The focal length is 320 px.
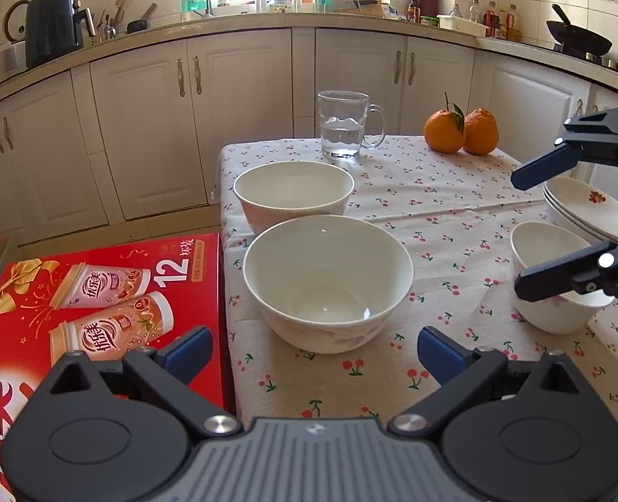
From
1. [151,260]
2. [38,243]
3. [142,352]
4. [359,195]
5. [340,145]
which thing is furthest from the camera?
[38,243]

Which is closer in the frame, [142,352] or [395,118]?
[142,352]

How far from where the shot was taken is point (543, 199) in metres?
0.414

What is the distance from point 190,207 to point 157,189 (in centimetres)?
16.1

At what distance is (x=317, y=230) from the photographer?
24.8cm

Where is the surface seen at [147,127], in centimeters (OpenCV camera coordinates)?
(-60.3, -46.1, 103.7)

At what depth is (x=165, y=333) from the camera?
0.252 m

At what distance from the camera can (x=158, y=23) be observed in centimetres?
114.7

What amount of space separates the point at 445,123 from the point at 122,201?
3.991ft

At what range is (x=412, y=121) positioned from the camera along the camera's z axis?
130.1 cm

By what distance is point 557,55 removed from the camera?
2.297 feet

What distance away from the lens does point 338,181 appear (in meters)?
0.318

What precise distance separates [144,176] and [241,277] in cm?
110.5

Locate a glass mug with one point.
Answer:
(345, 129)

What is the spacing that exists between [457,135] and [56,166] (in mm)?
1385

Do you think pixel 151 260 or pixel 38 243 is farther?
pixel 38 243

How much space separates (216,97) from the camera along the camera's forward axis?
105.3cm

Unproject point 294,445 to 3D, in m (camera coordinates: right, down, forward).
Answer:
(-0.003, 0.035, 0.051)
